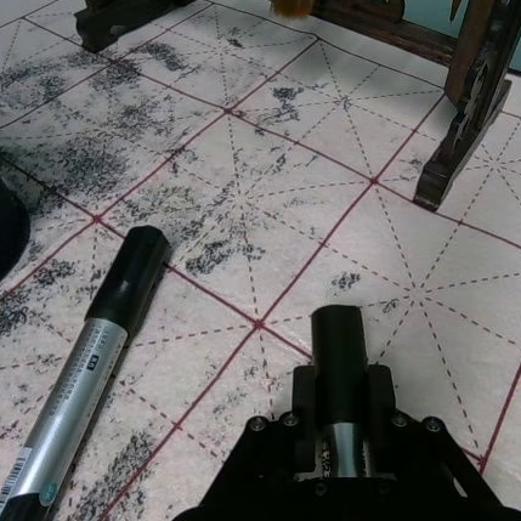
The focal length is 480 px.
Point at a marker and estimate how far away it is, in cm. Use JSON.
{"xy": [120, 303], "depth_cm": 19.0}
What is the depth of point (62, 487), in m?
0.16
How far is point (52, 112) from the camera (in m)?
0.28
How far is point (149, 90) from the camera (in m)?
0.30
